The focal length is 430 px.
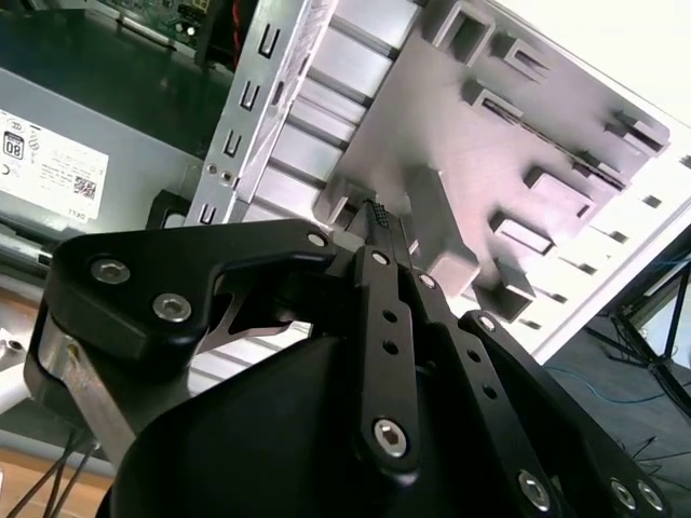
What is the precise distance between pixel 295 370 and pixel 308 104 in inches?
11.51

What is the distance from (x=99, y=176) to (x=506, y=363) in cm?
19.8

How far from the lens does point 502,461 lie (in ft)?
0.23

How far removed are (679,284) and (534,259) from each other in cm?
111.1

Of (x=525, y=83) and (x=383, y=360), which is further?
(x=525, y=83)

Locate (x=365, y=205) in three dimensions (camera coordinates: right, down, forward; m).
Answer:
(0.008, -0.019, 0.161)

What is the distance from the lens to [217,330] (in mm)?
99

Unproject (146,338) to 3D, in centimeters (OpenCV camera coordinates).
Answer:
(-3.2, 1.4, 6.9)

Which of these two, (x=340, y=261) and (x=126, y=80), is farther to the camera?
(x=126, y=80)

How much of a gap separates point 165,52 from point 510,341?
0.30m

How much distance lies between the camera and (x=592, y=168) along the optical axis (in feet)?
1.05

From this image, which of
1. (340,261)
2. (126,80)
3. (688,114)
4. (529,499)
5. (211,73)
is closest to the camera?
(529,499)

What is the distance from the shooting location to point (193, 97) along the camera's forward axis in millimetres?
256

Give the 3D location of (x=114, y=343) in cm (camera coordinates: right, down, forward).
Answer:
(-3.9, 1.5, 7.2)

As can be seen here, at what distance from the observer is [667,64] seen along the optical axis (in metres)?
0.31

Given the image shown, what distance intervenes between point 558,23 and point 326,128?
0.599 feet

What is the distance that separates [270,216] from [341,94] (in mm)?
125

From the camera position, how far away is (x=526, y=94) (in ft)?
1.04

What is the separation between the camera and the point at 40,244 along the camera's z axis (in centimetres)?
21.9

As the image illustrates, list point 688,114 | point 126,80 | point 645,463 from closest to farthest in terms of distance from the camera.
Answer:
point 126,80
point 688,114
point 645,463

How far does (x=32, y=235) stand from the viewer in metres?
0.22

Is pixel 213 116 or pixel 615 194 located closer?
pixel 213 116

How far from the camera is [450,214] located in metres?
0.28
